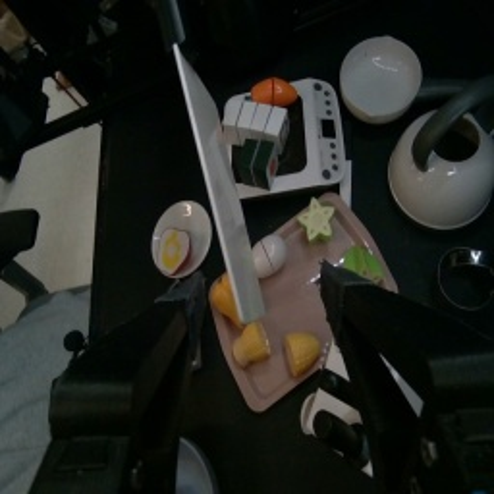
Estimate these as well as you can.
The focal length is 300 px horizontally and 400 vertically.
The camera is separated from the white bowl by 460 mm.
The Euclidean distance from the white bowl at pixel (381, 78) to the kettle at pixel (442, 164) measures 167 mm.
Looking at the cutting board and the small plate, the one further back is the small plate.
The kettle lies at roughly 349 mm from the camera.
